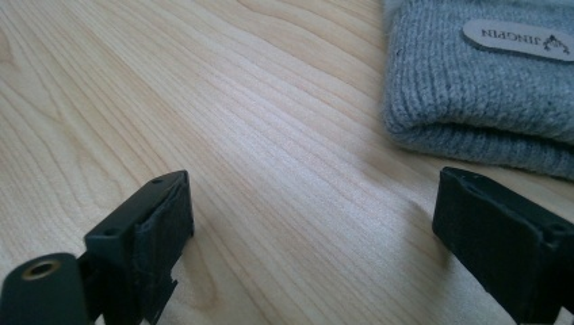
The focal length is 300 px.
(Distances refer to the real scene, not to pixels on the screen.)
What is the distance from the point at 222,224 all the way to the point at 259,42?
93mm

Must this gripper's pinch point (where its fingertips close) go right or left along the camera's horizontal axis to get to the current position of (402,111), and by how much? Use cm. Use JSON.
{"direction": "right", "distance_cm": 3.1}

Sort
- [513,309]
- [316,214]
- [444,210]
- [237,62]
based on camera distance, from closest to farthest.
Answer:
[513,309]
[444,210]
[316,214]
[237,62]

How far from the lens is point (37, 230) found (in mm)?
103

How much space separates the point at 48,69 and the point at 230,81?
9.0cm

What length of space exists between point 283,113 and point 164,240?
7.4 cm

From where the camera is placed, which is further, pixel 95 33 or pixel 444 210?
pixel 95 33

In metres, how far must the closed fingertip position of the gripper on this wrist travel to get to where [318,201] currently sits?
0.010

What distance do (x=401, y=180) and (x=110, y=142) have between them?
11.6 cm

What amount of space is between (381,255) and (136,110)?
115mm

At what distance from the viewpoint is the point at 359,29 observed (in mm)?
151

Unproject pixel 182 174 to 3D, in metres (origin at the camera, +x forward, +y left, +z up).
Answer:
(0.084, 0.030, -0.003)

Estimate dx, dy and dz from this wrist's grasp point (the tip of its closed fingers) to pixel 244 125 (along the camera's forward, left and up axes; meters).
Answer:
(0.011, 0.026, 0.022)

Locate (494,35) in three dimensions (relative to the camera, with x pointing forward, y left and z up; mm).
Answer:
(108, -77, 47)

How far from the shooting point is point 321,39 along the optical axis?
147 mm

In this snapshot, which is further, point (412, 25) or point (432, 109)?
point (412, 25)

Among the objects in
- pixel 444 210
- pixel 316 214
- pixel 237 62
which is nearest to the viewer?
pixel 444 210

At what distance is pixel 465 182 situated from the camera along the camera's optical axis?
7.5 centimetres

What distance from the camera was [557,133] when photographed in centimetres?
9.6

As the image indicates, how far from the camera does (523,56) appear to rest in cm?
10.4

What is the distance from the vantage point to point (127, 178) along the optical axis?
0.112m

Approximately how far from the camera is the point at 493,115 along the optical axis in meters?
0.095

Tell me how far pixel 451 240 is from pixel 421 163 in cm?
4.1

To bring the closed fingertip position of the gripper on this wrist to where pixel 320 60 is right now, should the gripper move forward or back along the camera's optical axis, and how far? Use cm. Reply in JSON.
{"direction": "forward", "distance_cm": 2.8}

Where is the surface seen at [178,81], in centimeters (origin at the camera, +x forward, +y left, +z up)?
(13.5, 5.0, 3.7)

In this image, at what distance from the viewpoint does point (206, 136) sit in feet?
0.396

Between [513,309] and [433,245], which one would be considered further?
[433,245]
